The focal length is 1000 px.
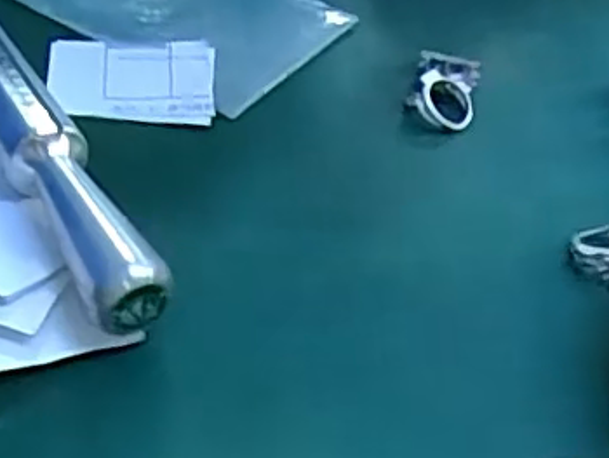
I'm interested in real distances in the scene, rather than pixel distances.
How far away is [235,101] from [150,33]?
0.142 ft

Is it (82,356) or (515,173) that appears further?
(515,173)

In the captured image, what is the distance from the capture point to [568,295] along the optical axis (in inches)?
11.46

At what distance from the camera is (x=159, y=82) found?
1.064ft

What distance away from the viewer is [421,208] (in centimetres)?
30.9

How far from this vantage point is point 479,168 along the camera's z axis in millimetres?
323

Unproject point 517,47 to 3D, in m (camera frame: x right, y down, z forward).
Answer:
(0.079, -0.067, 0.372)

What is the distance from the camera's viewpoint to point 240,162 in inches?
12.24

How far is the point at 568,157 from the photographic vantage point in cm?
33.3

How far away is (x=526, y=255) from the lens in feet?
0.98

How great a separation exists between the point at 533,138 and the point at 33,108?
0.16 metres

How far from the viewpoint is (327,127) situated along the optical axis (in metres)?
0.33

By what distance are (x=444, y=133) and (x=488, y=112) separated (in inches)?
0.81

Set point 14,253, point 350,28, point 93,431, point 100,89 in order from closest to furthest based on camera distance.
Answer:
point 93,431 → point 14,253 → point 100,89 → point 350,28

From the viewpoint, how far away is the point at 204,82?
1.072ft

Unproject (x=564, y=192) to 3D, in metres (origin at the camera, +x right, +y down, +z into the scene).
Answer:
(0.081, -0.012, 0.318)

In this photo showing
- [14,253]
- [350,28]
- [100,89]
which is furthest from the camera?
[350,28]

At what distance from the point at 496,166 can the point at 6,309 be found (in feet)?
0.54

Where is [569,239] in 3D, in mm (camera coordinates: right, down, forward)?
(79, 3, 304)

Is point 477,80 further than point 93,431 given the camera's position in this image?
Yes

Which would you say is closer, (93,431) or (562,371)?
(93,431)

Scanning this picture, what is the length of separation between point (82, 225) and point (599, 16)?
0.24 meters

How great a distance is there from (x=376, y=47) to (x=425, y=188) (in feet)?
0.24
